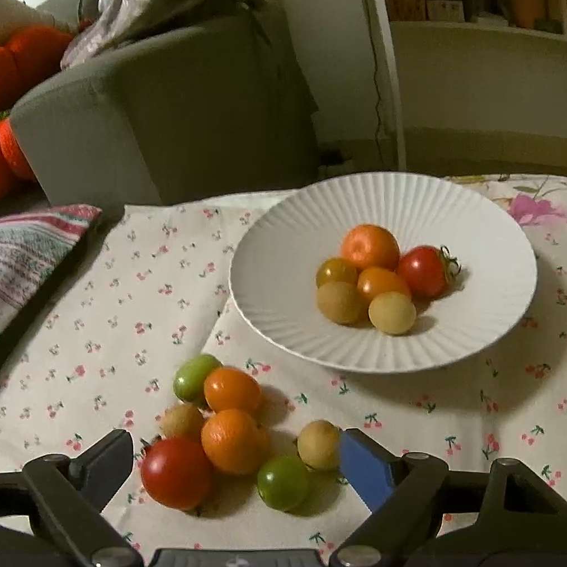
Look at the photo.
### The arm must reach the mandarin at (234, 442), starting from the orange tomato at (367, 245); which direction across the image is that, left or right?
left

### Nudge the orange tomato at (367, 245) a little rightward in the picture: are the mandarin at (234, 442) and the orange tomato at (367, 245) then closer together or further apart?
further apart

